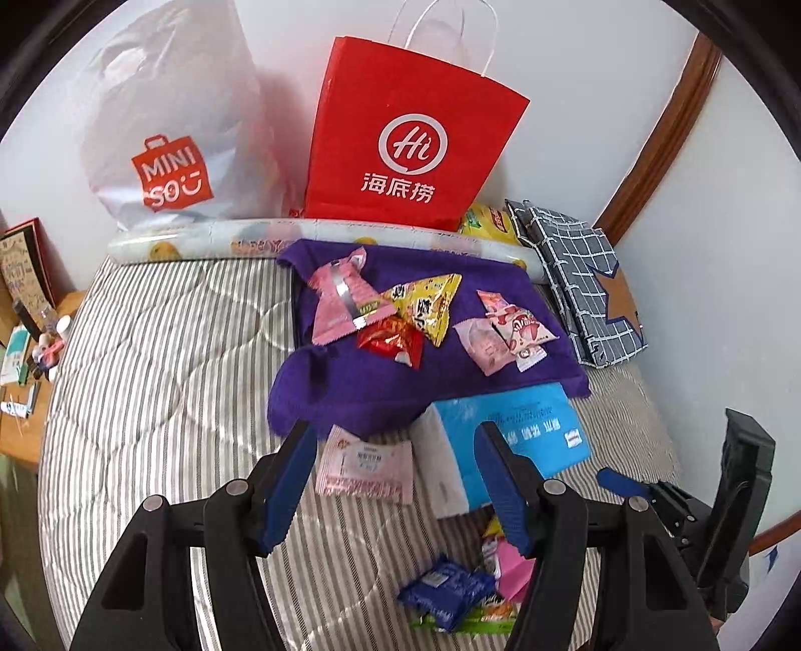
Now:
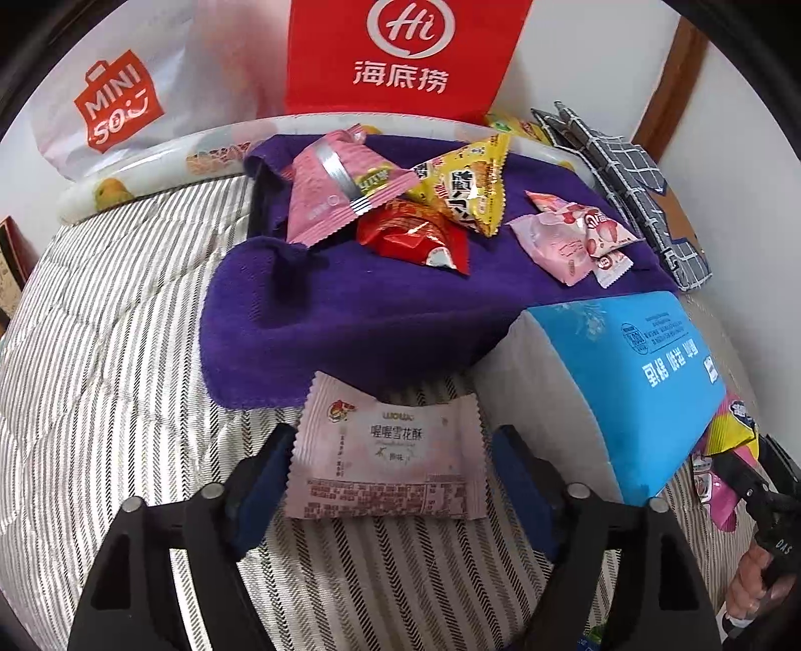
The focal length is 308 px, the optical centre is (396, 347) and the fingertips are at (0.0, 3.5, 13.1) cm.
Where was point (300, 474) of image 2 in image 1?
[323, 473]
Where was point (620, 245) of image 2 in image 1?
[537, 342]
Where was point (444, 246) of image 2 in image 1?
[406, 351]
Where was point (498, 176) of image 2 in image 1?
[447, 305]
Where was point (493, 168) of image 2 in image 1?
[445, 300]
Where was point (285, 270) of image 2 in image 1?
[316, 363]
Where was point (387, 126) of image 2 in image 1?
[382, 238]
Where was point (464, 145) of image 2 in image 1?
[432, 272]
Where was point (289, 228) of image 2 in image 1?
[314, 329]
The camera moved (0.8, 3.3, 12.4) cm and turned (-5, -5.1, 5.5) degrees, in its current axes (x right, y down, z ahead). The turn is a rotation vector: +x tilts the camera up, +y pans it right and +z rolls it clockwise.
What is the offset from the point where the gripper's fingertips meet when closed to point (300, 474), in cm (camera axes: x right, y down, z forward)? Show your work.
Match in image 1: (323, 473)
Lens distortion: small
Without the rotation = (323, 473) rotated by (5, 5.1, -5.5) degrees = (364, 446)
Shift in x = 364 - 300 = 64 px
Pixels from centre = 364 - 396 = -32 px
Depth = (focal length × move right - pixels from centre × move ahead) / shift = (308 × 0.8 - (-32) × 12.4) / 64 = (246.4 - (-396.8)) / 64 = 643.2 / 64 = 10.1 cm
Right of the camera ≈ -3.4 cm
Down from the camera ≈ 4.5 cm
Offset = (right, down, depth) - fingertips = (-3.4, 4.5, 10.1) - (0.0, 3.5, 13.1) = (-3.4, 1.0, -3.0) cm
If I closed now, would that point be between the fingertips? maybe
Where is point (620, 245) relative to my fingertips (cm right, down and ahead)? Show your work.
Match in image 1: (537, 342)
Lens distortion: too large to triangulate
Depth ≈ 19.6 cm
Right of the camera ≈ 18.7 cm
Down from the camera ≈ -8.6 cm
Offset = (right, down, depth) - fingertips = (18.7, -8.6, 19.6) - (0.0, 3.5, 13.1) = (18.7, -12.1, 6.5) cm
If I closed now, would that point be between the fingertips? no
